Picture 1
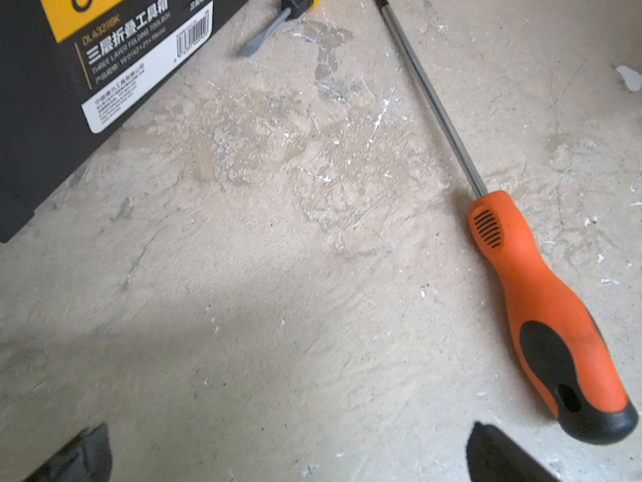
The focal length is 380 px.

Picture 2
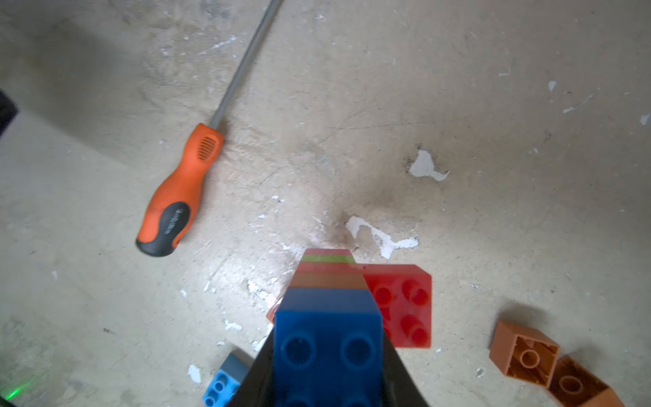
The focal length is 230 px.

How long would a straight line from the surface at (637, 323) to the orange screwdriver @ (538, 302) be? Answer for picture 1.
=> 3.3 inches.
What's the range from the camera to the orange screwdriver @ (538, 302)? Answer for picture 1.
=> 6.9 inches.
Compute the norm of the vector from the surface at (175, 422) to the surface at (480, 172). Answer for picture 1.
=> 7.8 inches.
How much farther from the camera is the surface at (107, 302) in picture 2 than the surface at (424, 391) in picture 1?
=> 1.7 inches.
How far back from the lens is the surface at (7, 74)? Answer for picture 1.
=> 4.2 inches.
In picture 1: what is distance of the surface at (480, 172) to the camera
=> 8.8 inches.
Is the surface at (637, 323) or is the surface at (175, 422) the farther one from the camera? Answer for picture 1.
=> The surface at (637, 323).
